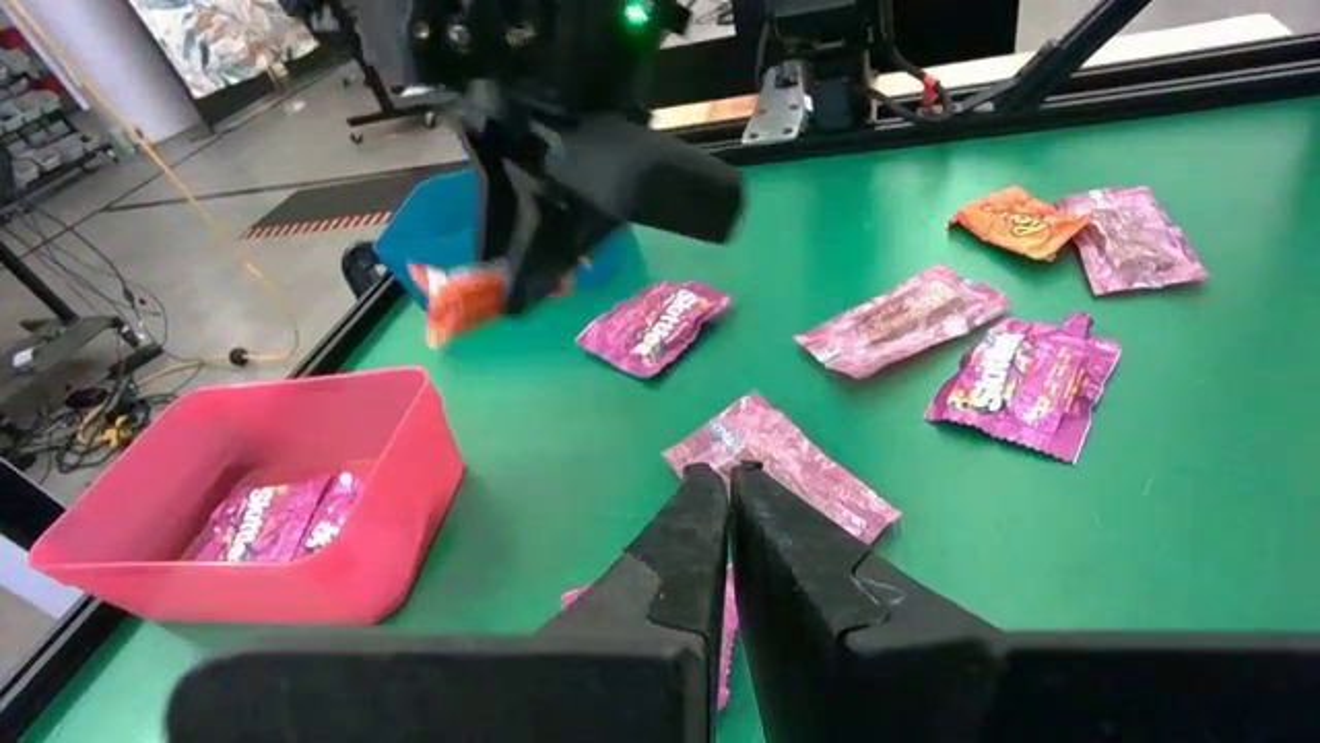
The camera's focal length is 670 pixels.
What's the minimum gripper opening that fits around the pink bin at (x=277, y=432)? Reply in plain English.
roughly 19.4 centimetres
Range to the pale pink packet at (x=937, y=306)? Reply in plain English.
38.8 centimetres from the camera.
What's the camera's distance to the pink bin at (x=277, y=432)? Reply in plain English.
The pink bin at (x=277, y=432) sits about 41.4 centimetres away.
